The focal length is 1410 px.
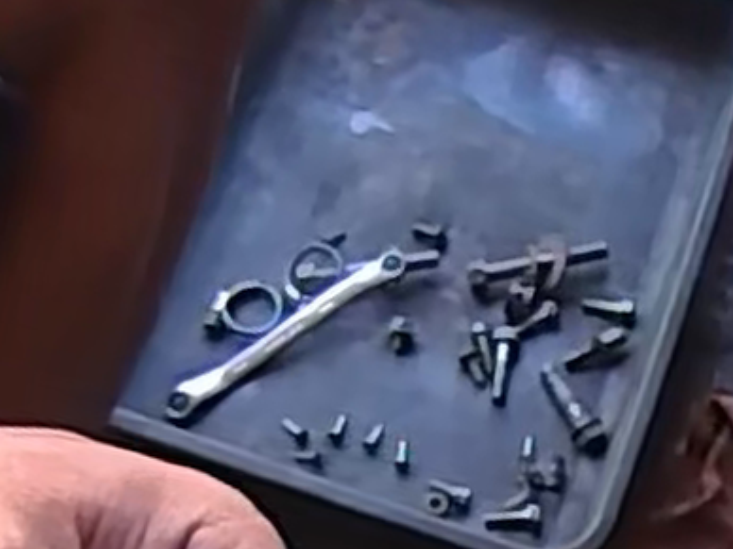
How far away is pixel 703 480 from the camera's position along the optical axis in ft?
2.182

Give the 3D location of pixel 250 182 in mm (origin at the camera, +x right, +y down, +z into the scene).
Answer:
(-61, -48, 767)

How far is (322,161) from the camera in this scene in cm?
77.2

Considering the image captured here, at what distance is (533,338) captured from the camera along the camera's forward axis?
714 millimetres

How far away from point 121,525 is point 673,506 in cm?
46.1

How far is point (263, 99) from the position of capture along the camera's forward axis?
0.777 m

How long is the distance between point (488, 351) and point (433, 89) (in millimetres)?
163

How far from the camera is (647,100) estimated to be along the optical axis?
783 millimetres

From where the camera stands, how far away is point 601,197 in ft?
2.472

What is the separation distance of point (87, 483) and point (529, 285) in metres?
0.484

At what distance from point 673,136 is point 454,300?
0.155m

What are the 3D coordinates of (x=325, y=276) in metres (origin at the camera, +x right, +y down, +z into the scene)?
(-0.020, 0.002, 0.723)

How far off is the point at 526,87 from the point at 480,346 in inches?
6.34

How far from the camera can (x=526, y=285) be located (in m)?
0.718

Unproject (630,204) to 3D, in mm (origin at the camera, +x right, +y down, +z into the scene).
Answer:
(141, -36, 752)

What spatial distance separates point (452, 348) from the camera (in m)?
0.714

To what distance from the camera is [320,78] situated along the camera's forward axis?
0.800m
